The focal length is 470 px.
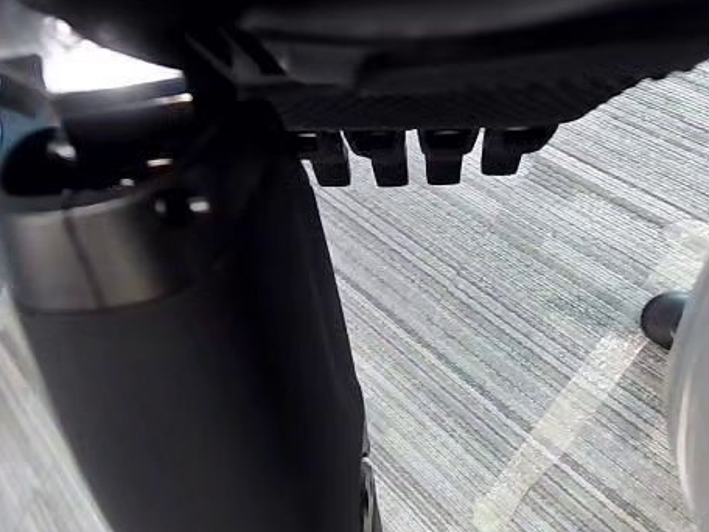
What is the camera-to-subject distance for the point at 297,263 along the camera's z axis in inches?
2.35

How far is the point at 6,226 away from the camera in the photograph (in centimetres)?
4.9

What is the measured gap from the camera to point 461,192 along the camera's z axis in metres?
0.605

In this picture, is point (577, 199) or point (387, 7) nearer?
point (387, 7)

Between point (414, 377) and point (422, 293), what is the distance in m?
0.109

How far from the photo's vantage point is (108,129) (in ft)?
0.183

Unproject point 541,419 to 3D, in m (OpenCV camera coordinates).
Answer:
(0.215, 0.175, 0.525)

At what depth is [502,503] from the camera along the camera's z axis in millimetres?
536

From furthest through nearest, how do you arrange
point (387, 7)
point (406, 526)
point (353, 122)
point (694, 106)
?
point (406, 526) > point (694, 106) > point (353, 122) > point (387, 7)

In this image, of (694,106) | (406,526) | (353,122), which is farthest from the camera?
(406,526)

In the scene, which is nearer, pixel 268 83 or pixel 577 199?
pixel 268 83

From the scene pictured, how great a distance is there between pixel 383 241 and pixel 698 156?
389mm

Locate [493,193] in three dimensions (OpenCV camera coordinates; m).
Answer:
(0.180, -0.092, 0.583)

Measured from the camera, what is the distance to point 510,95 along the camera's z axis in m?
0.059

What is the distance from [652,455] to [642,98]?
39.5cm

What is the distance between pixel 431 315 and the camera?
1.982 feet

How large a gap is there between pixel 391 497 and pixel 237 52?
0.639 meters

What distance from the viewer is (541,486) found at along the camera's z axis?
51.8cm

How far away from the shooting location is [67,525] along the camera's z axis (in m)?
0.886

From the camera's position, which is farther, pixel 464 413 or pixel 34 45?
pixel 464 413

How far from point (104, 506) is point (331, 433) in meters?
0.026

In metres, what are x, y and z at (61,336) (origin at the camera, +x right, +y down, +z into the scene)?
(-0.028, 0.007, 0.048)

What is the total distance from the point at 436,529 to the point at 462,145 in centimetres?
58.2
